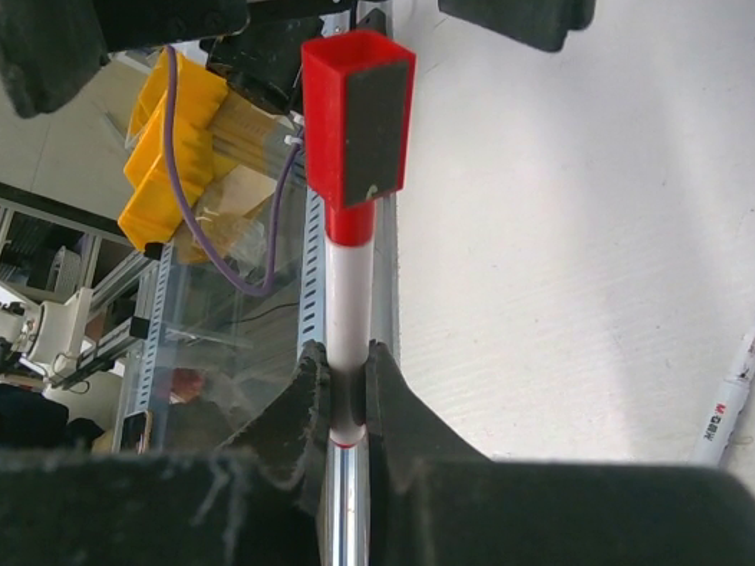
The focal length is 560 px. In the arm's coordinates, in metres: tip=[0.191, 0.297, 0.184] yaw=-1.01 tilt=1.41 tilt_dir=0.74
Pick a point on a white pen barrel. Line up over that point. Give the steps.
White pen barrel: pixel (719, 423)
Spot straight below the gripper: (638, 433)
Error right in the image: about 0.036 m
Error up in the image: about -0.003 m
Image right, in the arm's axes = (cos(yaw), sin(yaw)) = (cos(-1.01), sin(-1.01)) = (0.532, -0.847)
Image up, in the arm's axes = (-sin(yaw), cos(yaw)) = (0.847, 0.532)
Move = error right * image right + error up * image up = 0.036 * (0.532, -0.847) + (-0.003) * (0.847, 0.532) = (0.017, -0.032) m
Target = tip + move = (0.191, 0.297) + (0.017, -0.032) = (0.208, 0.265) m
Distance to move = sqrt(0.017^2 + (-0.032)^2) = 0.036 m
Lined up before moving (within 0.02 m)? 0.036 >= 0.02, so no
